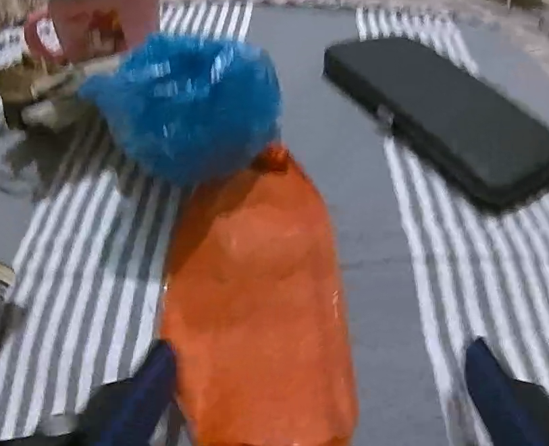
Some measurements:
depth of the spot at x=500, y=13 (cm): 175.5
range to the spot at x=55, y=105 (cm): 17.6
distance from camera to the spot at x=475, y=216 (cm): 17.6
